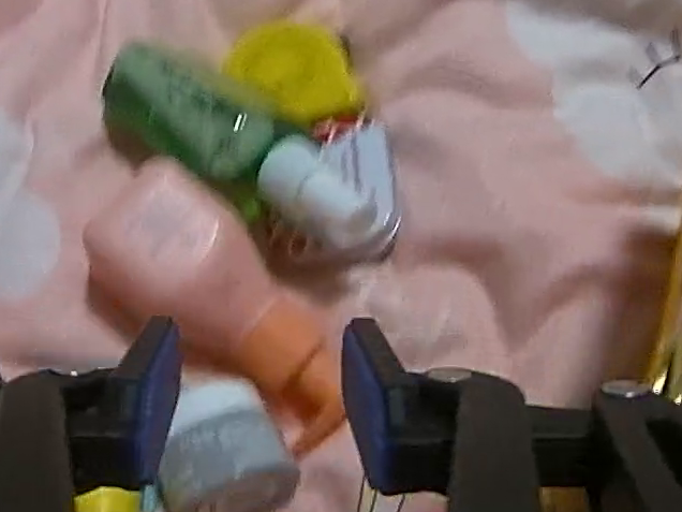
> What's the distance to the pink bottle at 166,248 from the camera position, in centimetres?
Approximately 25.0 centimetres.
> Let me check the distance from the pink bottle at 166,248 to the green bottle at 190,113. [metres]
Approximately 0.050 metres.
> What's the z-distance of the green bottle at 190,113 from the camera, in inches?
Approximately 10.8 inches.
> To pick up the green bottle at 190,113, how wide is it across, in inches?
Approximately 1.3 inches.
